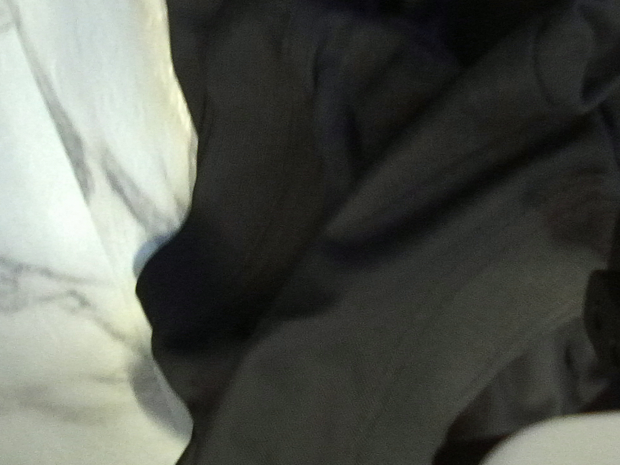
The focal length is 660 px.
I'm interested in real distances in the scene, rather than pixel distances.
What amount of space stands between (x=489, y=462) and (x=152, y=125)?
20.2 centimetres

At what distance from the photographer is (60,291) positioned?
1.016 ft

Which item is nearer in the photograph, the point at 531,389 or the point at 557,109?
the point at 557,109

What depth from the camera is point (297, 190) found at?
22.1 centimetres

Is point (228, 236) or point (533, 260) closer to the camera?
point (533, 260)

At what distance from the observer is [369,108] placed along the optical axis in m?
0.19

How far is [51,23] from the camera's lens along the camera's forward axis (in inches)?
9.58

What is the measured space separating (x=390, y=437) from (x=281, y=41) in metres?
0.12

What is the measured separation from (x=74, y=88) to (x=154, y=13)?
47mm

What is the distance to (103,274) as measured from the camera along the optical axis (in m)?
0.29

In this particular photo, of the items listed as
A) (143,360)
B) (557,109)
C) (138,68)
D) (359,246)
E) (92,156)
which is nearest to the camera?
(557,109)

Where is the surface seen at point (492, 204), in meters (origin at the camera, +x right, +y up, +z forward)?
(0.047, 0.007, 0.167)

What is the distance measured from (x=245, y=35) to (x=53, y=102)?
0.10 m

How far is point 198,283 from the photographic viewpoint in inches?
10.00

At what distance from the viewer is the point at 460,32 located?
0.18 m

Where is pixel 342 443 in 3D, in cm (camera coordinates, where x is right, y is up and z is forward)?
(1.1, -6.9, 21.4)

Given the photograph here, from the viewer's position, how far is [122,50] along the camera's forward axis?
0.781 ft

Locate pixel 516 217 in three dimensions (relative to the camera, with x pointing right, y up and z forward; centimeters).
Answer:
(5.3, 0.4, 16.6)

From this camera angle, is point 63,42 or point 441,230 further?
point 63,42

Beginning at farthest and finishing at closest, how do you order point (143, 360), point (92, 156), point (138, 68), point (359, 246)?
1. point (143, 360)
2. point (92, 156)
3. point (138, 68)
4. point (359, 246)

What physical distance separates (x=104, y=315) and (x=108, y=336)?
12mm

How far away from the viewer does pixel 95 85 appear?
0.25 metres

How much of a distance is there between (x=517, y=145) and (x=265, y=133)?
84mm
